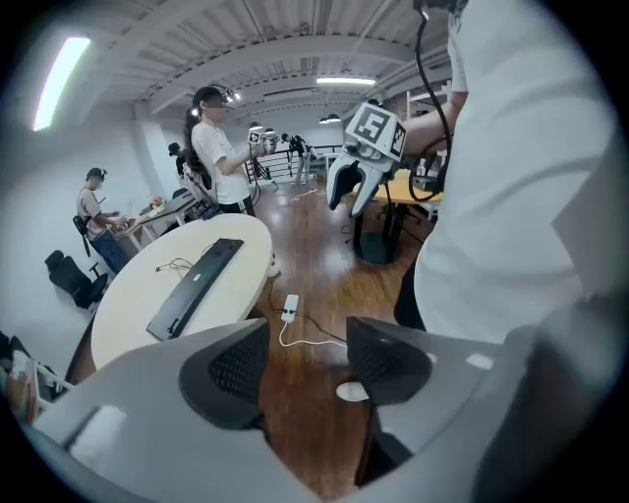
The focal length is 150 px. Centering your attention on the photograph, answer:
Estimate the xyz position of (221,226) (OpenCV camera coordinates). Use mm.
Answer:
(-446, -116, 662)

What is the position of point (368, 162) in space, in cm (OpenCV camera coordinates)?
(9.6, -15.1, 22.5)

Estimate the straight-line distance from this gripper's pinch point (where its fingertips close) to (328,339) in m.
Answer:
0.929

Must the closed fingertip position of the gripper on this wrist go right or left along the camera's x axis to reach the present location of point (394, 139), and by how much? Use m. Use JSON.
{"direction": "right", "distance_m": 0.120}

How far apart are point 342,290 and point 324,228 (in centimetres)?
94.5

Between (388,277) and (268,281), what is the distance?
1.055 meters

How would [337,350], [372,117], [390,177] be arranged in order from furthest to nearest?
[337,350]
[390,177]
[372,117]

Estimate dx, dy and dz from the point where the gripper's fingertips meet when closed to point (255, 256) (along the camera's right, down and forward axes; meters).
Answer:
(-0.193, -0.030, 0.354)

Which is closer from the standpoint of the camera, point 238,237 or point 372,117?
point 372,117

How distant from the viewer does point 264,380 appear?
677 millimetres

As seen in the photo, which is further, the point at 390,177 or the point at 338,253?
the point at 338,253

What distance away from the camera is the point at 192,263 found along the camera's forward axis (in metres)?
0.461

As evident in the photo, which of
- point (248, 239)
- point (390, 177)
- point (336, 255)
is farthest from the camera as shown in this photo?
point (336, 255)

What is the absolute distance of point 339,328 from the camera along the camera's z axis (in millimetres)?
918

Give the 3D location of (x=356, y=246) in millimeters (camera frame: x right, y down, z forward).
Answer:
(455, -39, 1493)

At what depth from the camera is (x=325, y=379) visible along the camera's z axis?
67.6 cm

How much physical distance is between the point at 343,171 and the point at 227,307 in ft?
1.310

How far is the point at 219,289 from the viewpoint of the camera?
1.210 feet

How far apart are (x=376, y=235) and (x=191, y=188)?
5.708 ft

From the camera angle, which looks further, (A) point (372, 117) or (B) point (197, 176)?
(B) point (197, 176)

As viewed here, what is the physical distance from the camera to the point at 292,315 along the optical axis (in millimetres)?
1021

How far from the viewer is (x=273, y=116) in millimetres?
3545

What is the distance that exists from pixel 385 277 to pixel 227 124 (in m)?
5.979

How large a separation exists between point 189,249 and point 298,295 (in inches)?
32.68

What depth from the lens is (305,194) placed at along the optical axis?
2.983 meters

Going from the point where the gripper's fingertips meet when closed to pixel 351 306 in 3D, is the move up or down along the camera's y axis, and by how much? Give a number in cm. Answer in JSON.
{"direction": "down", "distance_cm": 36.1}

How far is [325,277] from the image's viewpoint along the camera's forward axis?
1.267 metres
